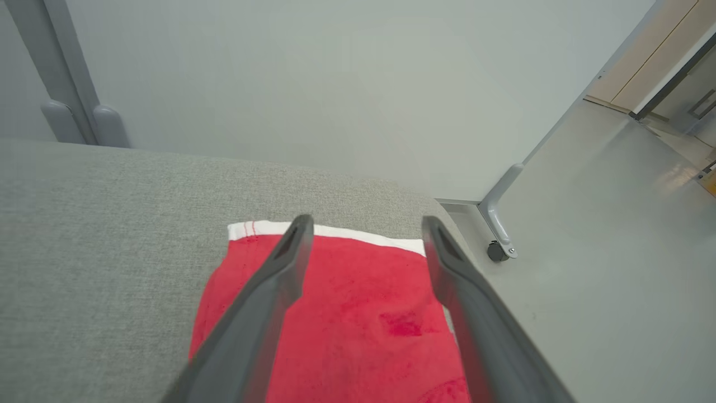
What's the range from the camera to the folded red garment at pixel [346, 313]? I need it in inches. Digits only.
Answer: 6.5
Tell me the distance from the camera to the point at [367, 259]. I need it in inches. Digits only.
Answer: 7.5
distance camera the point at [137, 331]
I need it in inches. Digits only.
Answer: 6.3
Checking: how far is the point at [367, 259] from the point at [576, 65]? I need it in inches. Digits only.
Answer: 27.8
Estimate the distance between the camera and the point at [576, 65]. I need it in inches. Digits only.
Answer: 23.1
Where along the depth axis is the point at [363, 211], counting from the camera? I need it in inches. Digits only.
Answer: 11.9
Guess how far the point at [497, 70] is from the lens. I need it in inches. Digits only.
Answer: 22.2
